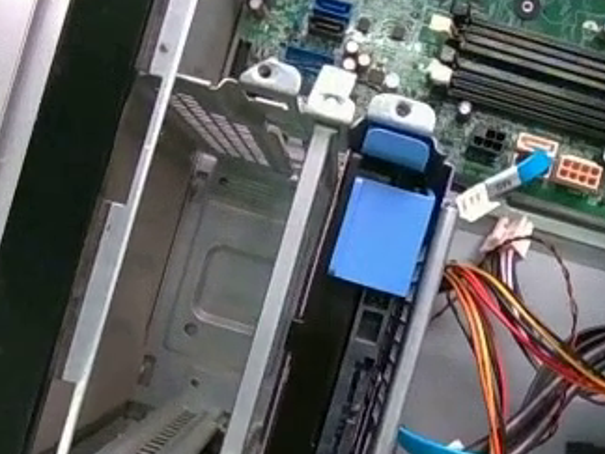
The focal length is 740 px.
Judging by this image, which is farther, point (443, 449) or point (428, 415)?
point (428, 415)

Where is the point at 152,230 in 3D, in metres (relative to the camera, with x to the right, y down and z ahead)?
(-0.059, 0.002, 0.296)

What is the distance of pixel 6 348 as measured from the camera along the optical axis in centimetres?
17.3

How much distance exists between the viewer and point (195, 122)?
264 mm

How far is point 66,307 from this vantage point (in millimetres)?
173

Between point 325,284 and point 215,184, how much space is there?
16.5 centimetres

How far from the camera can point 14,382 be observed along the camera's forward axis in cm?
17.2

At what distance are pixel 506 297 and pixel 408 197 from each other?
11.5 cm

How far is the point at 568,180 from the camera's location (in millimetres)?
311

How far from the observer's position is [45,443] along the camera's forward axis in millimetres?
177

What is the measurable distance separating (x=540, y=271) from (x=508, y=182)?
73mm

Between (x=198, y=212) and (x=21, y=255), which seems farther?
(x=198, y=212)

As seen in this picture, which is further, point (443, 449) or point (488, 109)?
point (488, 109)

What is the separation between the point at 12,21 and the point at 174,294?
0.493 feet

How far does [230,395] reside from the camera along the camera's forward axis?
33.5cm

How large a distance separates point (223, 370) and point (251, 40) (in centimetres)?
14.9

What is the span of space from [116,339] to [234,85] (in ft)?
0.422

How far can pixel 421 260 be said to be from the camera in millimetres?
196

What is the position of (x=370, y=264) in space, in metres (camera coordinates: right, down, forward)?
(0.017, 0.010, 0.185)

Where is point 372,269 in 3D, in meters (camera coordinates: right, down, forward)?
(0.018, 0.011, 0.185)

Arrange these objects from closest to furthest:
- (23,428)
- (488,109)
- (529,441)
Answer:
(23,428)
(529,441)
(488,109)

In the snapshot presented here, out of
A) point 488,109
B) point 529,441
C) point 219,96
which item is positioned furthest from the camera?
point 488,109

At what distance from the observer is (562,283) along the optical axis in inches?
12.98
